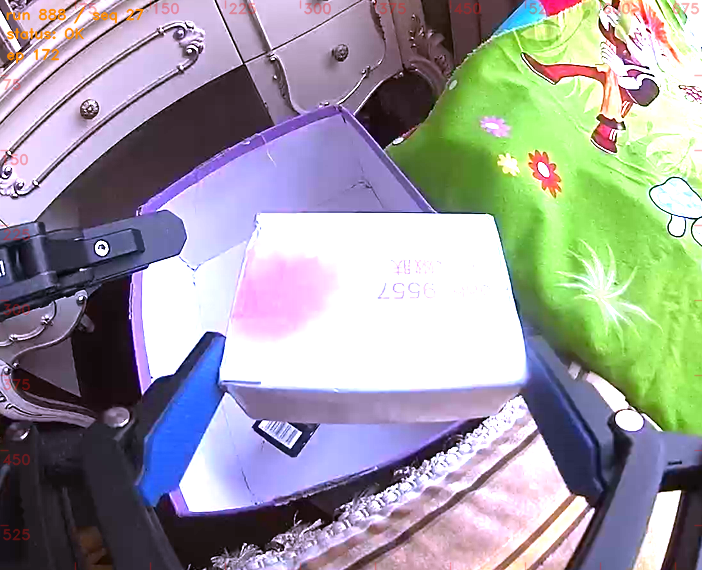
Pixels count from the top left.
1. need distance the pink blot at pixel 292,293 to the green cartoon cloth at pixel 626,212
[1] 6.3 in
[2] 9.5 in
[2] 9.5 in
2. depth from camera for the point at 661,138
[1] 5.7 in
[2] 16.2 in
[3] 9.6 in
[3] 9.6 in
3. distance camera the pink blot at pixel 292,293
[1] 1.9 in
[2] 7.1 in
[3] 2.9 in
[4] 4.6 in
[4] 4.6 in
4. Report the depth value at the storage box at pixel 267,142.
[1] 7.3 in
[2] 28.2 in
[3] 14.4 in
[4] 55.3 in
[3] 14.4 in
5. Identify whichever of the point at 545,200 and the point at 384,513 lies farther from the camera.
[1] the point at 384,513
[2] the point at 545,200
[2] the point at 545,200
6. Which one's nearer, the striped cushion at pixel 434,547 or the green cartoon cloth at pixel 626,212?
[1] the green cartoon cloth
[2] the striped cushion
[2] the striped cushion
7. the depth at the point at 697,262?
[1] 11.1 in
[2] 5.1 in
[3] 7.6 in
[3] 7.6 in
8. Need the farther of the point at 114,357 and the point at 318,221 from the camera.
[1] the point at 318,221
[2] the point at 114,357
[2] the point at 114,357
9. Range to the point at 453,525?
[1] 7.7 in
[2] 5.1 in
[2] 5.1 in
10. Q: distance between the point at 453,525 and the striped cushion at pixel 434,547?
0.5 in
